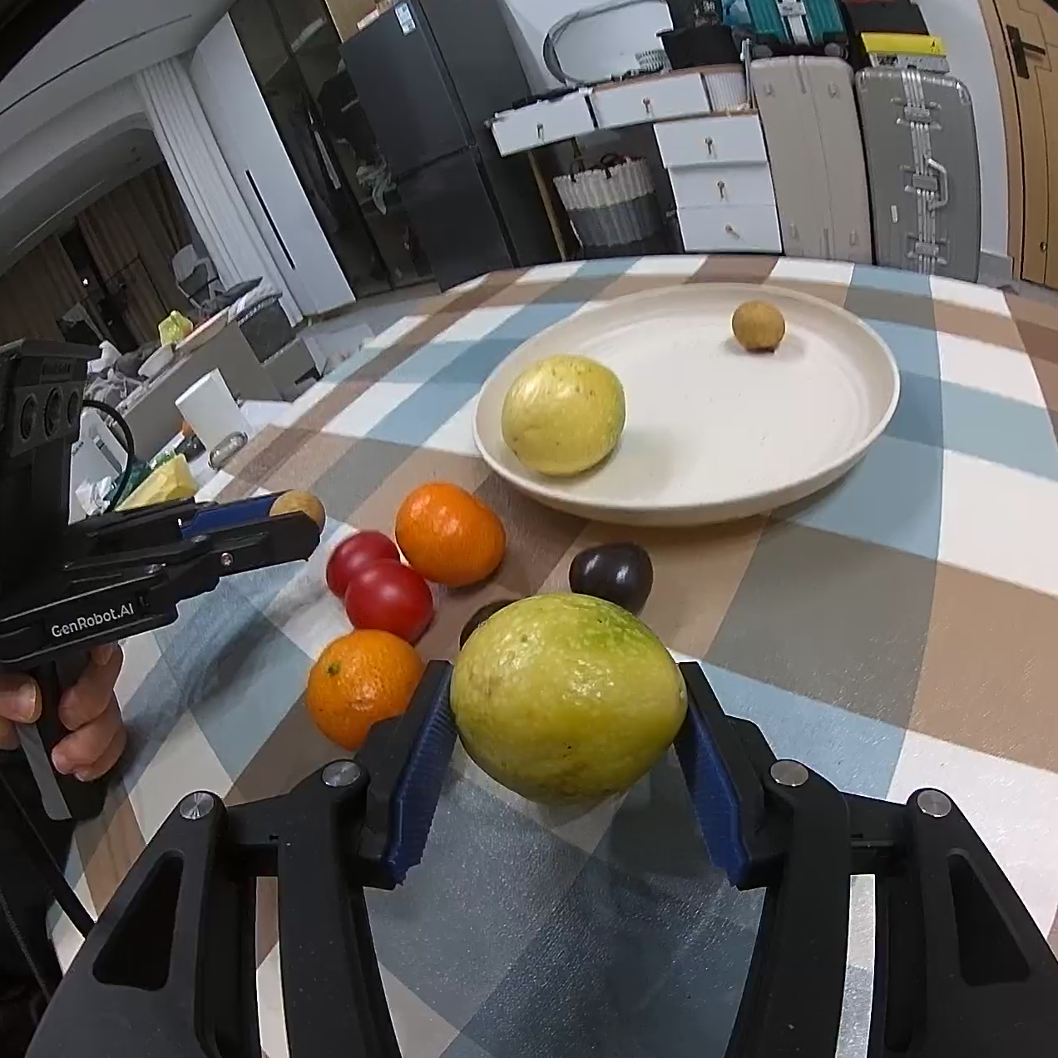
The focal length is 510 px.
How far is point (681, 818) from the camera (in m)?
0.116
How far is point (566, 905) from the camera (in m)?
0.108
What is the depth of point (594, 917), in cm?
10.4
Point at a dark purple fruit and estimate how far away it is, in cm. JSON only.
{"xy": [610, 571], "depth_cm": 15.2}
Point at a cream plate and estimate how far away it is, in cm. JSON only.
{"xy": [730, 432], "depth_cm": 20.8}
